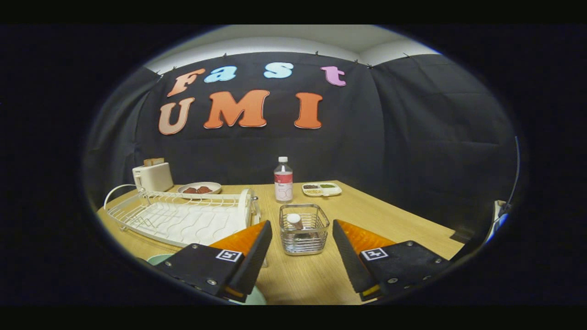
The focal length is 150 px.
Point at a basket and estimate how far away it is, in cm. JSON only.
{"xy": [302, 241], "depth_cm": 22.4}
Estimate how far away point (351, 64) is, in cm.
73.7
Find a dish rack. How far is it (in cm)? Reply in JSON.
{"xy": [182, 219], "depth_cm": 28.8}
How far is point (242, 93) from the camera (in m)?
0.674
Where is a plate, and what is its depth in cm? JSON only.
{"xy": [324, 190], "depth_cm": 59.7}
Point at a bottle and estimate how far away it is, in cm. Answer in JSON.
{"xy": [284, 172], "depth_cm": 47.4}
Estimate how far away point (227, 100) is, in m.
0.665
